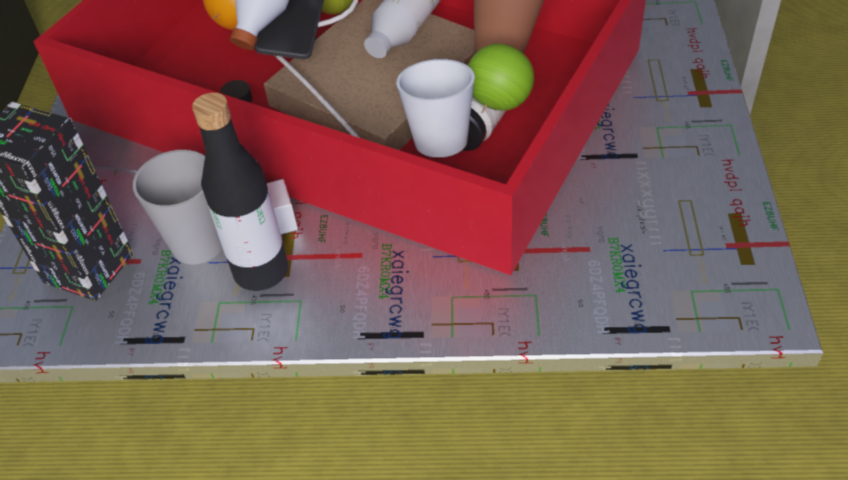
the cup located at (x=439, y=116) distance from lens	97.1 cm
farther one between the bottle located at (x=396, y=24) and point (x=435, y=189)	the bottle located at (x=396, y=24)
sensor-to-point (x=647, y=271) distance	96.8 cm
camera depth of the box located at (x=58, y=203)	89.1 cm
